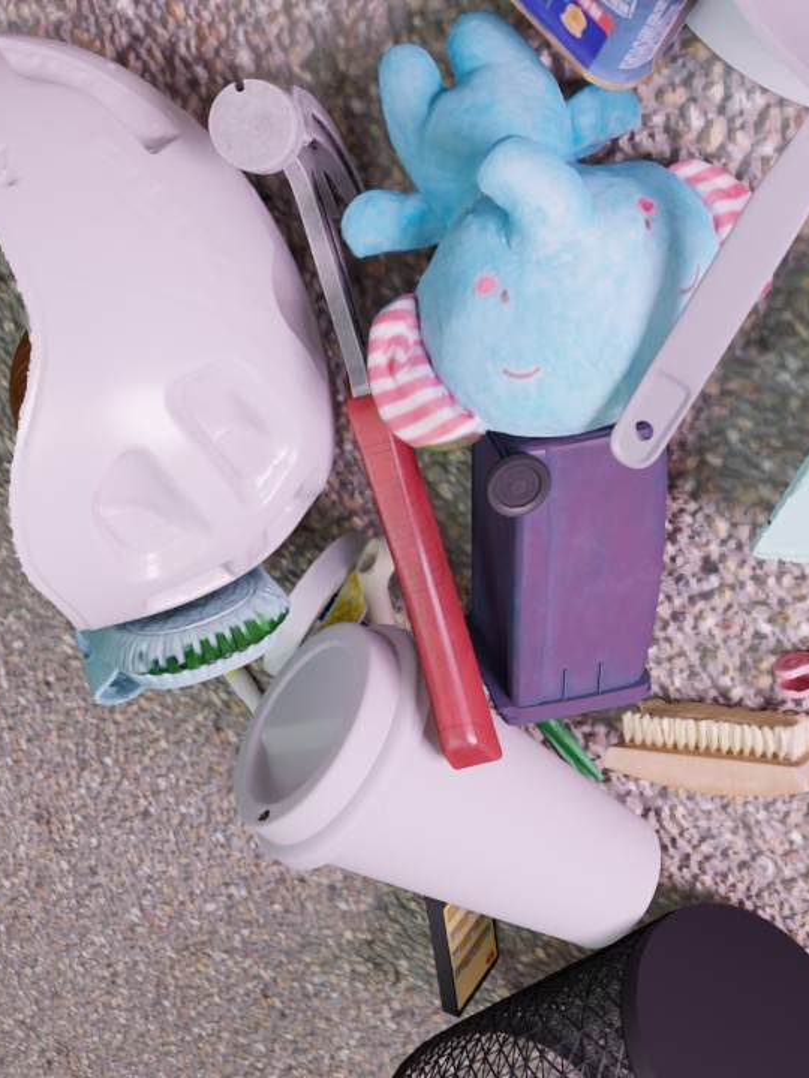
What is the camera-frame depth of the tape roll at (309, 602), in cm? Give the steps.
Edge pixels: (358, 533), (263, 665)
True size across the line of sight ≈ 9.2 cm
Apparent size = sqrt((358 - 263)^2 + (665 - 533)^2) = 163 px
Focal length ≈ 1370 px
Distance from the camera = focal length * true size / apparent size = 1370 * 9.2 / 163 = 77.3 cm
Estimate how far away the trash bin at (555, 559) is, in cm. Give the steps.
Edge pixels: (574, 436), (568, 718)
True size across the line of sight ≈ 13.6 cm
Apparent size = sqrt((574 - 568)^2 + (718 - 436)^2) = 282 px
Distance from the camera = focal length * true size / apparent size = 1370 * 13.6 / 282 = 66.1 cm
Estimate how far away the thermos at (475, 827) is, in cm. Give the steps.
Edge pixels: (285, 664), (626, 935)
True size across the line of sight ≈ 23.4 cm
Apparent size = sqrt((626 - 285)^2 + (935 - 664)^2) = 436 px
Distance from the camera = focal length * true size / apparent size = 1370 * 23.4 / 436 = 73.5 cm
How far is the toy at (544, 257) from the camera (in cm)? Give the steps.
Edge pixels: (622, 91), (414, 448)
True size across the line of sight ≈ 16.8 cm
Apparent size = sqrt((622 - 414)^2 + (448 - 91)^2) = 413 px
Distance from the camera = focal length * true size / apparent size = 1370 * 16.8 / 413 = 55.7 cm
